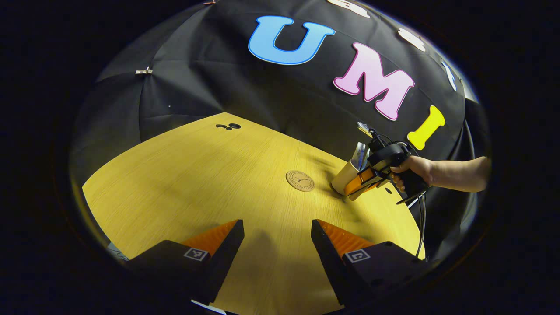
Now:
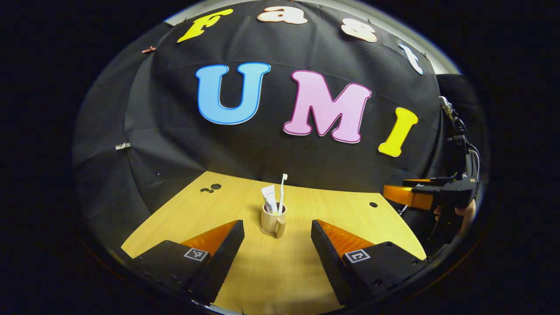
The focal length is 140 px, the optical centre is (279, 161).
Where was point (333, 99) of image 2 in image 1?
[384, 75]
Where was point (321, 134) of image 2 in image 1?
[366, 99]
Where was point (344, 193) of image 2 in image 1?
hidden
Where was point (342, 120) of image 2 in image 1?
[387, 94]
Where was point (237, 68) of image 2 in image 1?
[303, 23]
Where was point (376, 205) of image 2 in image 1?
[390, 192]
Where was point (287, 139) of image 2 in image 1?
[333, 93]
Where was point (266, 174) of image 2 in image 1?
[292, 127]
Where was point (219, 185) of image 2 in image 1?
[239, 126]
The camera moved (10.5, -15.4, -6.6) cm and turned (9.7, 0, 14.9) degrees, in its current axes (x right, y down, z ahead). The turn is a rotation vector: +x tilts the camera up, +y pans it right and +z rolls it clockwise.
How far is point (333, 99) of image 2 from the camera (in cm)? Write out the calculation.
In image 1: (384, 75)
Lens distortion: too large to triangulate
Estimated depth ~ 49.1 cm
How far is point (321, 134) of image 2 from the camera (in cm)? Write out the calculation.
In image 1: (366, 99)
Lens distortion: too large to triangulate
Estimated depth ~ 56.9 cm
